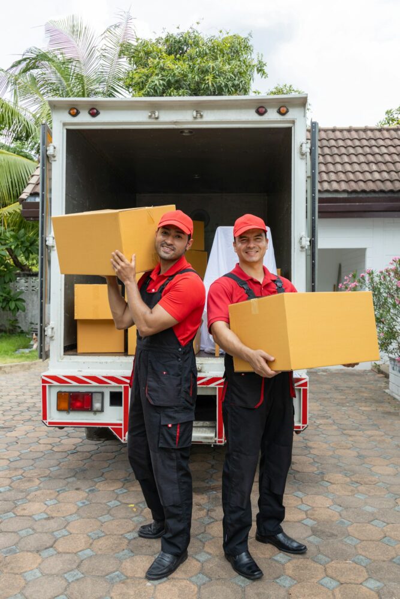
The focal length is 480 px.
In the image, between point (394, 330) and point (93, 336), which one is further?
point (394, 330)

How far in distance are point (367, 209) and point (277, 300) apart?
253 inches

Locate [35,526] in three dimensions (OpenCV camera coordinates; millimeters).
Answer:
(-974, 1341, 2861)

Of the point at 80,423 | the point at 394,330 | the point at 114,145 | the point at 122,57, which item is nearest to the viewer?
the point at 80,423

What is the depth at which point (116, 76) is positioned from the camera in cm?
1244

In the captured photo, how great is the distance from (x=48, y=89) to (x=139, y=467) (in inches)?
491

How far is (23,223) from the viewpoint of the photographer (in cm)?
1141

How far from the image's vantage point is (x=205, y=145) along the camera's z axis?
4.07 metres

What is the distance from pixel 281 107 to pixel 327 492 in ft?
8.67

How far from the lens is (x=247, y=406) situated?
7.63ft

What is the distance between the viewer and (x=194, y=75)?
410 inches

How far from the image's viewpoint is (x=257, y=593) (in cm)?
222

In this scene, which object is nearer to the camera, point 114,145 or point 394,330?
point 114,145

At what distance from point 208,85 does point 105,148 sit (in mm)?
7062

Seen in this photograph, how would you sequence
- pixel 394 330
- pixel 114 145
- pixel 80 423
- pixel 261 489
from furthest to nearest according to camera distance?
pixel 394 330
pixel 114 145
pixel 80 423
pixel 261 489

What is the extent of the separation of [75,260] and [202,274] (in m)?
2.50

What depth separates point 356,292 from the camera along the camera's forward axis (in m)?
2.46

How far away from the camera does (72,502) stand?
3188mm

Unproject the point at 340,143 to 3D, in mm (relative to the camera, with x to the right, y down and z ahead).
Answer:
(2764, -3077, 9539)

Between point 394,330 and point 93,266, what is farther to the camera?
point 394,330

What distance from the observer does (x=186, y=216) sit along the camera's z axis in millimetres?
2475

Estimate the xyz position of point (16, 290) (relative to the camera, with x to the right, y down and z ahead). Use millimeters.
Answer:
(-4301, -218, 11352)

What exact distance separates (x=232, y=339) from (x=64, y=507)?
1742 mm
